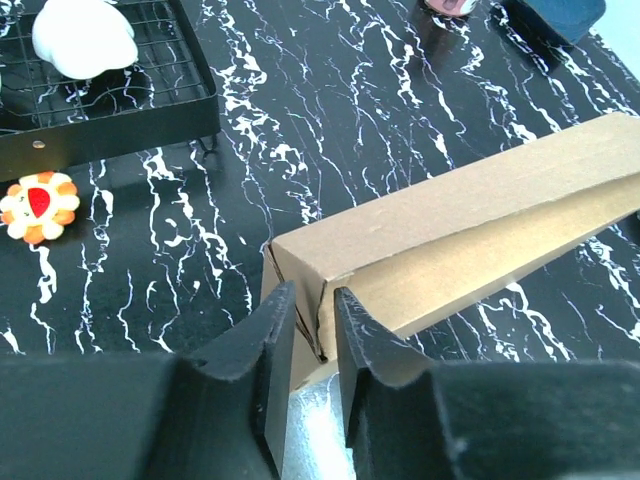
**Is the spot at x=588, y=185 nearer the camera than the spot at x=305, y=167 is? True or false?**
true

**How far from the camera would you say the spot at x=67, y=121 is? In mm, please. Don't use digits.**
three hundred ninety-seven millimetres

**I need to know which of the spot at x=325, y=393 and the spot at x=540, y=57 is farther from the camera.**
the spot at x=540, y=57

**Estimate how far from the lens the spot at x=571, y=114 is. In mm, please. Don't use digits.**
five hundred thirty millimetres

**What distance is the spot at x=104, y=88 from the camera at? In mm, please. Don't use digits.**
four hundred twenty millimetres

